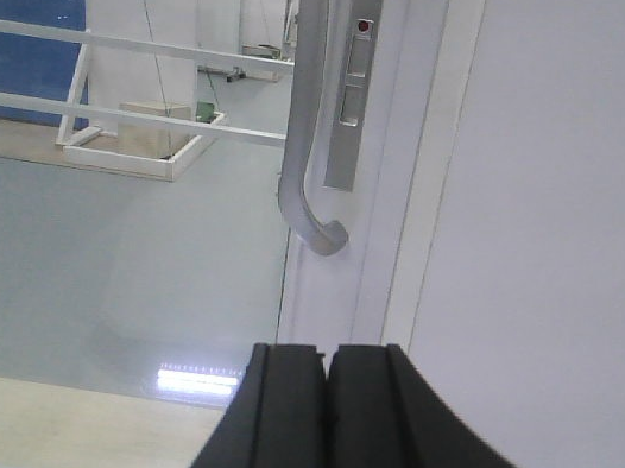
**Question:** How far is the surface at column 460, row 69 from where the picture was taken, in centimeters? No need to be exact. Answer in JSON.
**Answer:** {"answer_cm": 51}

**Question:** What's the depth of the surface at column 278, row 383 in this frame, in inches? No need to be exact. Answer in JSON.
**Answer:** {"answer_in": 4}

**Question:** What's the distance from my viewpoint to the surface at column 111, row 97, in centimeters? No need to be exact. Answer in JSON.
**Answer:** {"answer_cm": 54}

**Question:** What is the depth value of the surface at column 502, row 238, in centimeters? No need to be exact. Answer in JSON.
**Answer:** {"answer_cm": 56}

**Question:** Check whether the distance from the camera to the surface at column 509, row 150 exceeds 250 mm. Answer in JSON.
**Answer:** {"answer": true}

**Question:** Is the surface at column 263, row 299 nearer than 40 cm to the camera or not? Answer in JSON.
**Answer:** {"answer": false}

